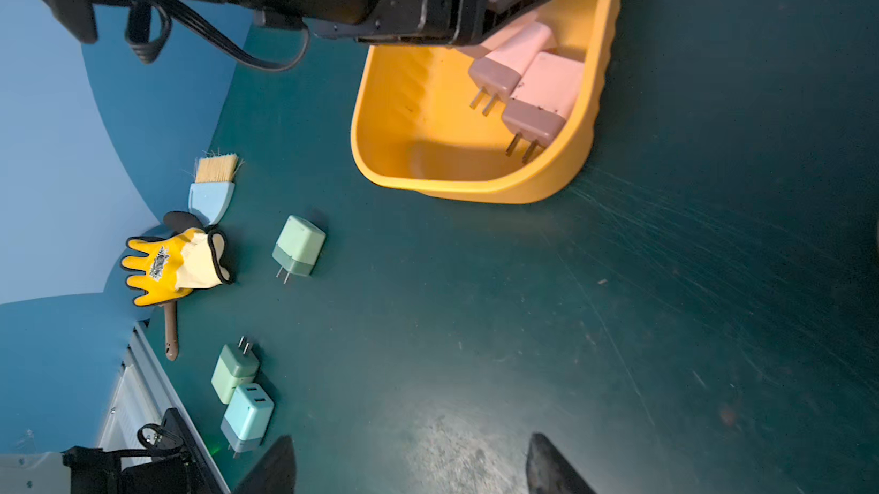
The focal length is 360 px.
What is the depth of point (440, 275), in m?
0.277
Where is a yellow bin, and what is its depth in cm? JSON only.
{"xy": [428, 147], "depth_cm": 30.5}
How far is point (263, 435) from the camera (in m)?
0.363
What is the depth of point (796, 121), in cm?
17.5
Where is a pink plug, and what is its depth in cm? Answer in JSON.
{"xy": [496, 71], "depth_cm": 24.6}
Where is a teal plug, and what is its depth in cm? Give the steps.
Location: (300, 243)
Edges: (276, 243), (315, 260)
Apparent size = sqrt((315 - 276)**2 + (260 - 243)**2) = 43 px
True size ~ 4.3 cm
Depth = focal length * true size / apparent size = 360 * 4.3 / 43 = 36.0 cm
